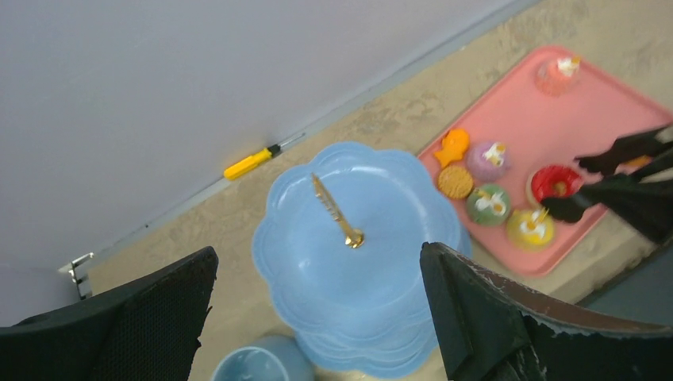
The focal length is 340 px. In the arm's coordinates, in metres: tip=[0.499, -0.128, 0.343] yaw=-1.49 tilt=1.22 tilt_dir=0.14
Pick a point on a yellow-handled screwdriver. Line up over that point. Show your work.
Yellow-handled screwdriver: at (272, 151)
Where the gripper would land: (358, 286)
Gap right in the image: about -0.161 m
Gap up in the image: about 0.243 m
Image right, in the arm's axes = (cos(yaw), sin(yaw)) = (cos(-1.49), sin(-1.49)) = (0.081, -0.997)
Image up, in the arm's axes = (-sin(yaw), cos(yaw)) = (0.997, 0.081)
Move = gap right * image right + gap up * image up = -0.161 * (0.081, -0.997) + 0.243 * (0.997, 0.081) = (0.229, 0.180) m
Goal = tip + move = (0.499, -0.128) + (0.229, 0.180) = (0.728, 0.052) m
Distance to move = sqrt(0.229^2 + 0.180^2) = 0.291 m
Lined up before the move (within 0.02 m)? 0.291 >= 0.02, so no
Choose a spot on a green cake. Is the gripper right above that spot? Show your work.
Green cake: at (489, 204)
Where the gripper would land: (358, 286)
Gap right in the image: about 0.148 m
Gap up in the image: about 0.116 m
Image right, in the arm's axes = (cos(yaw), sin(yaw)) = (cos(-1.49), sin(-1.49)) = (0.081, -0.997)
Image up, in the arm's axes = (-sin(yaw), cos(yaw)) = (0.997, 0.081)
Move = gap right * image right + gap up * image up = 0.148 * (0.081, -0.997) + 0.116 * (0.997, 0.081) = (0.128, -0.138) m
Goal = tip + move = (0.499, -0.128) + (0.128, -0.138) = (0.627, -0.266) m
Distance to move = sqrt(0.128^2 + (-0.138)^2) = 0.188 m
Lined up (within 0.02 m)? 0.188 >= 0.02, so no
